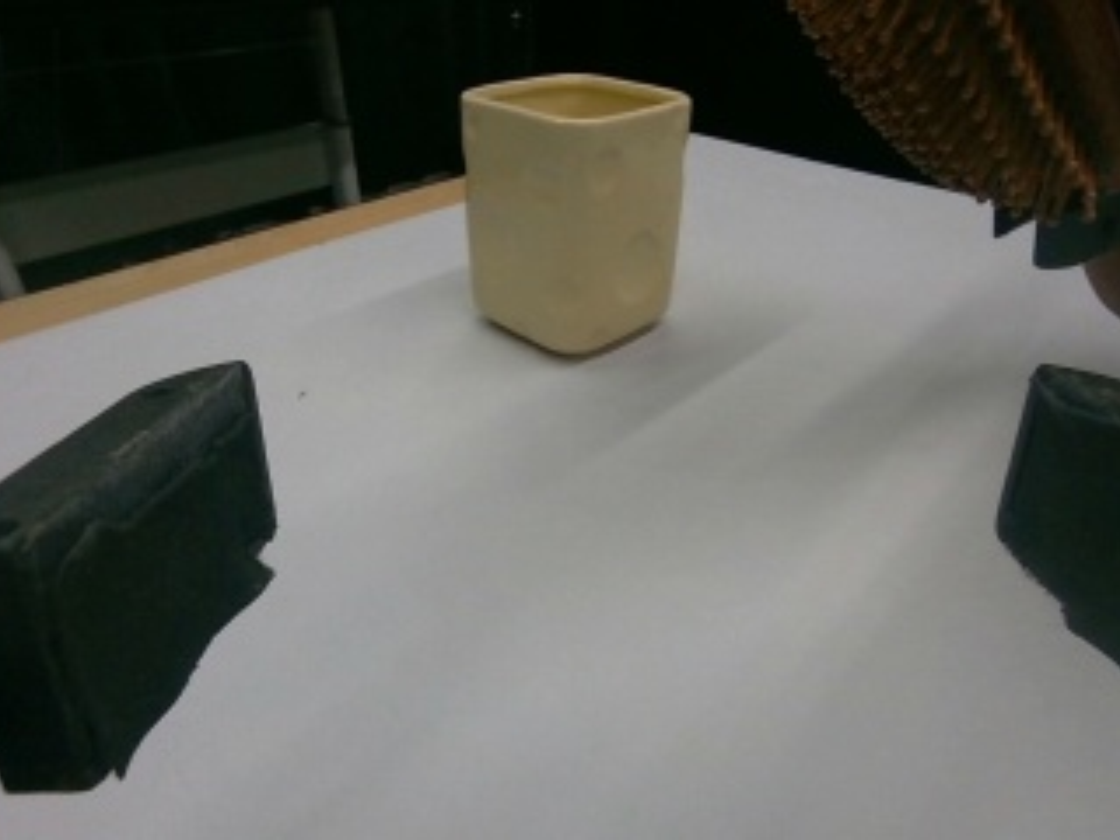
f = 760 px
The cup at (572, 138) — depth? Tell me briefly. Seen from the camera, the cup at (572, 138) lies at a depth of 11.7 inches.
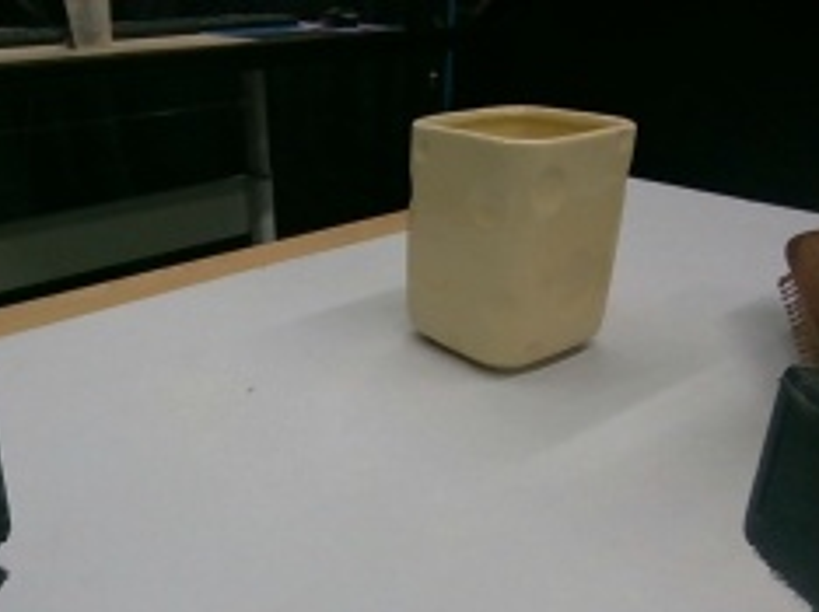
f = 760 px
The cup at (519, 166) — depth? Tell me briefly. Seen from the camera, the cup at (519, 166) lies at a depth of 12.5 inches.
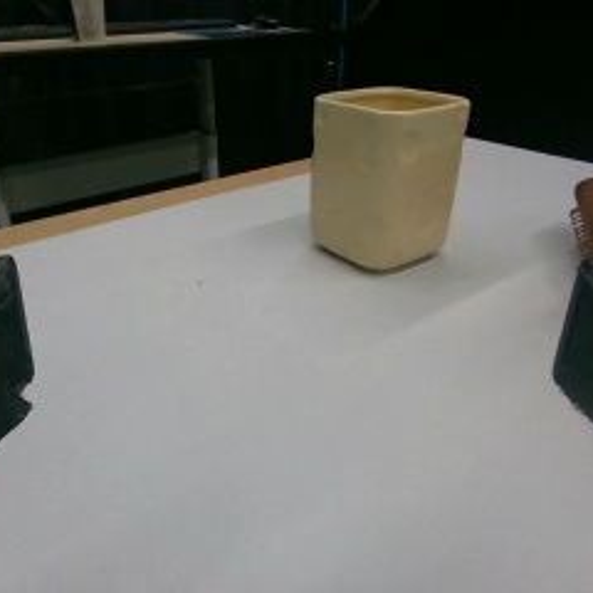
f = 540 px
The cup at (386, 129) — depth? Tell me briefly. Seen from the camera, the cup at (386, 129) lies at a depth of 12.7 inches.
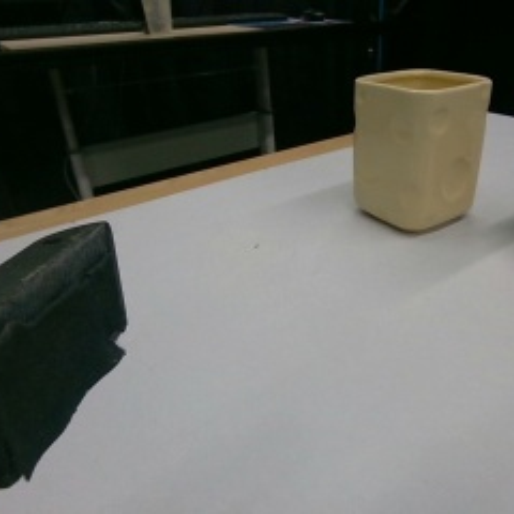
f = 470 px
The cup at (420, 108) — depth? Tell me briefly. Seen from the camera, the cup at (420, 108) lies at a depth of 12.4 inches.
